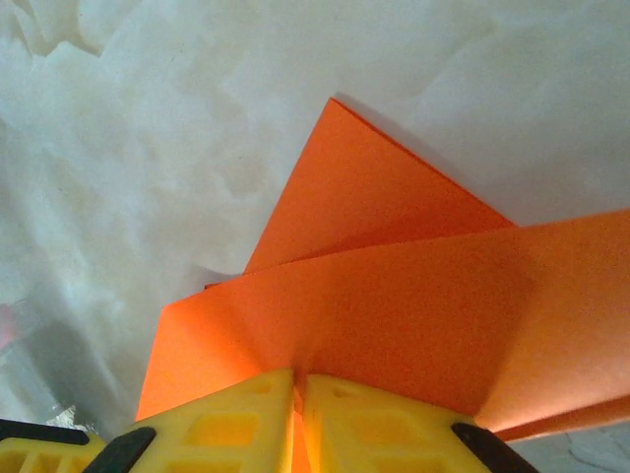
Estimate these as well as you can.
Pixel (106,156) appears at a camera distance of 11 centimetres.
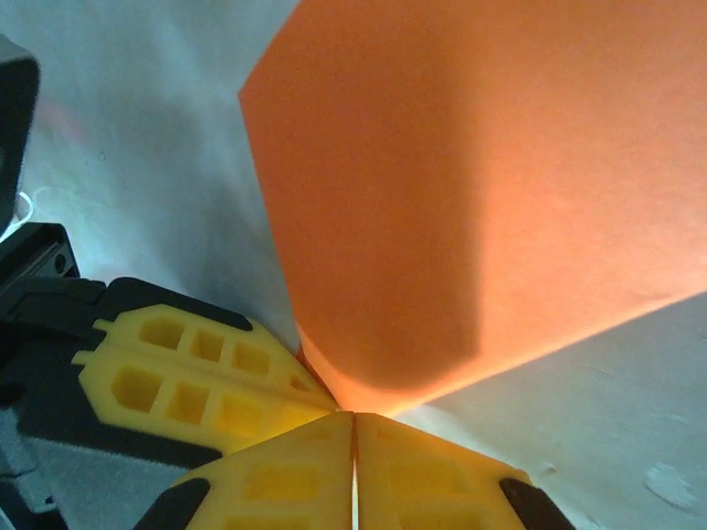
Pixel (248,34) appears at a camera distance of 10 centimetres.
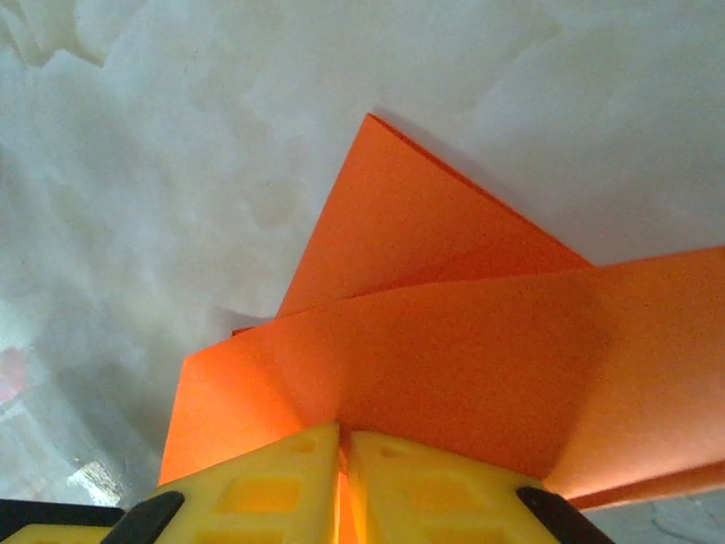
Pixel (295,470) appears at a camera distance of 7 centimetres.
